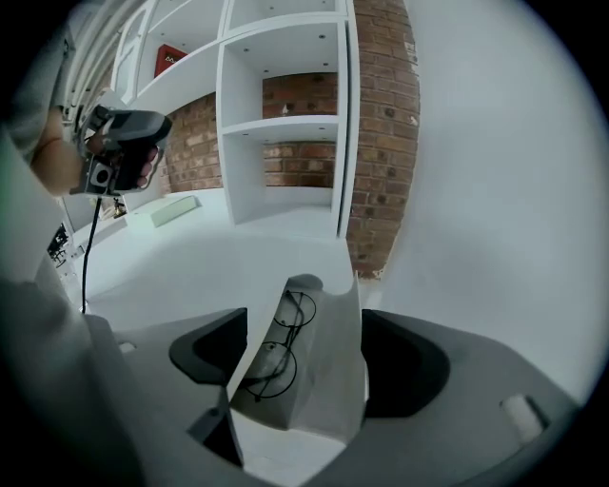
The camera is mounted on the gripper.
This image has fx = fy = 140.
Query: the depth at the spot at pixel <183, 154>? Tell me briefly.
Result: Looks like 22.6 inches.
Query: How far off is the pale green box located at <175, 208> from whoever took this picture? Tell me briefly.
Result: It's 19.0 inches away.
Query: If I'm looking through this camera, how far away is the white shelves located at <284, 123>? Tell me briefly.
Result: Maybe 9.0 inches.
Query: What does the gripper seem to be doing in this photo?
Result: Handling a pair of glasses in a case
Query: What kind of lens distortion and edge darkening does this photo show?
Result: Fisheye distortion with black corners
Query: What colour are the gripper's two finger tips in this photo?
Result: Black
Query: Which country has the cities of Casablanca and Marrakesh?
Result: Casablanca and Marrakesh are both in Morocco.
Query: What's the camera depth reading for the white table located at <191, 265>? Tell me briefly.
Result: Roughly 9.5 inches from the viewpoint.
